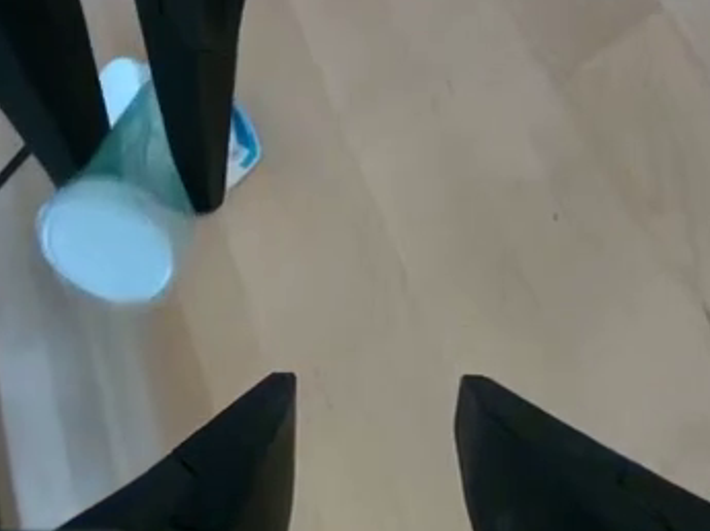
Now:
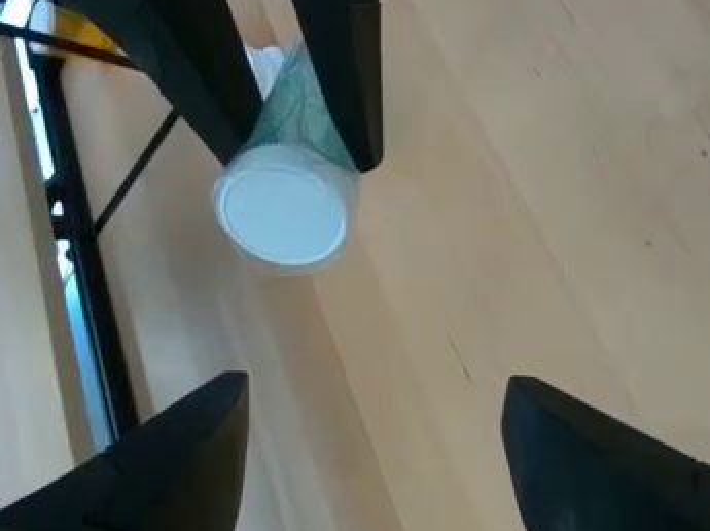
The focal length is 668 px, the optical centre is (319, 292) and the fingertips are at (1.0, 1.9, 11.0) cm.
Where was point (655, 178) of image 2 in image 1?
[511, 234]
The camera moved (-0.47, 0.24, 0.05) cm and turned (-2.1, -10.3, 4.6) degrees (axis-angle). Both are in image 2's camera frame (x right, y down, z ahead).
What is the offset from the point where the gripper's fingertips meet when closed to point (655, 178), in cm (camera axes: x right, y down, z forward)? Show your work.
Match in image 1: (511, 234)
Lens distortion: small, but the parallax is too slight for a reliable depth
Depth ~ 26.1 cm
Right of the camera ~ 13.3 cm
Down from the camera ~ -4.5 cm
From the fingertips = (right, down, depth) - fingertips = (13.3, -4.5, 26.1) - (1.0, 1.9, 11.0) = (12.3, -6.4, 15.1) cm
Between the fingers? no
